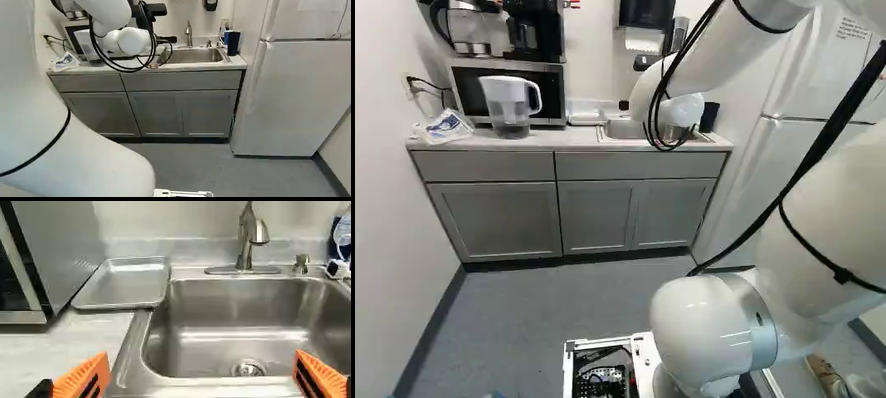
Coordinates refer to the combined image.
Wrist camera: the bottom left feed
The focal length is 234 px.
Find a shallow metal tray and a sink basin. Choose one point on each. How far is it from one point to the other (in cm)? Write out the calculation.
Shallow metal tray: pixel (125, 283), depth ~ 70.9 cm
Sink basin: pixel (268, 325), depth ~ 80.8 cm
Gap in the image plane ~ 47.9 cm
Depth gap = 80.8 - 70.9 = 9.9 cm
Straight-line distance = sqrt(gap in the image plane**2 + depth gap**2) = sqrt(47.9**2 + 9.9**2) = 48.9 cm
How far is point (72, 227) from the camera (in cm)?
60.9
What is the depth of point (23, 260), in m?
0.435
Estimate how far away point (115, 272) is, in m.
0.776
